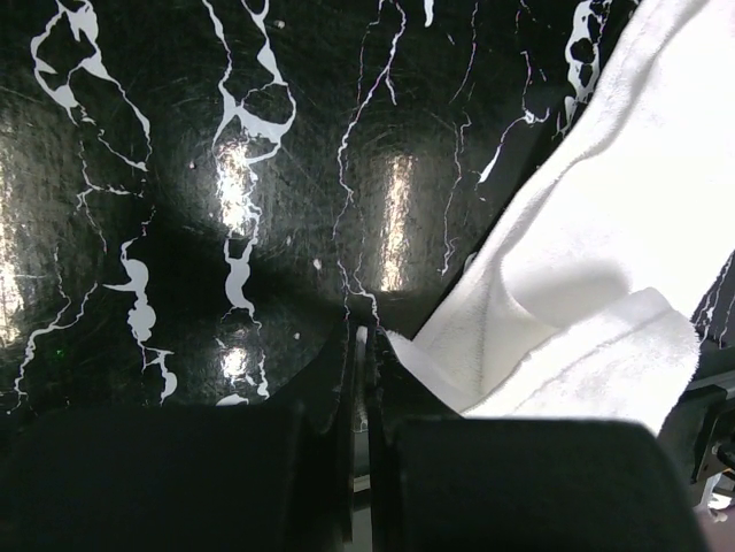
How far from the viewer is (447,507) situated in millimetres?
36

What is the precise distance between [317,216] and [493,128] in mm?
90

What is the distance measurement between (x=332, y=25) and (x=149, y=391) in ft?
0.471

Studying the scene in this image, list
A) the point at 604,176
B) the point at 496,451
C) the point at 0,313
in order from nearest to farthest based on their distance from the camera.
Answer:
1. the point at 496,451
2. the point at 0,313
3. the point at 604,176

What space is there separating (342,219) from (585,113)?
0.134m

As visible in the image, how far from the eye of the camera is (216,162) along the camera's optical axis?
0.488ft

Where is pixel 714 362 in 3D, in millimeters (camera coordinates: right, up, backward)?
(286, -68, -367)

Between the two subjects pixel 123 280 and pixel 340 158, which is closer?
pixel 123 280

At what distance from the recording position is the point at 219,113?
14.5 centimetres

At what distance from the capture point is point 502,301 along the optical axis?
209 millimetres

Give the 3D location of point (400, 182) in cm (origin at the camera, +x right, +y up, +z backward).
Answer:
(1.3, 4.0, -18.3)

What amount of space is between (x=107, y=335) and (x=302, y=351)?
70 millimetres

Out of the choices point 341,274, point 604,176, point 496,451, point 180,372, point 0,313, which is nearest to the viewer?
point 496,451

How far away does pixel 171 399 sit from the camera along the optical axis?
16.2cm

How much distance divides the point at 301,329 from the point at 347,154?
0.070 m

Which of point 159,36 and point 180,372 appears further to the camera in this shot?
point 180,372

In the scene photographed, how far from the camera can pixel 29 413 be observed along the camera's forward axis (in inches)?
5.59

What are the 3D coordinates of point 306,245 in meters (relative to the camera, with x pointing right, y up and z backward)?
(-0.024, 0.013, -0.171)

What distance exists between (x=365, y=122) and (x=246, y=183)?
0.167ft

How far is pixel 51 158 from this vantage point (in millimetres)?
128

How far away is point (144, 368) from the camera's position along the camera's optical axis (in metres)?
0.155

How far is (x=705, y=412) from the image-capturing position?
1.237 ft

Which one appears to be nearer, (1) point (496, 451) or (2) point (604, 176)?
(1) point (496, 451)
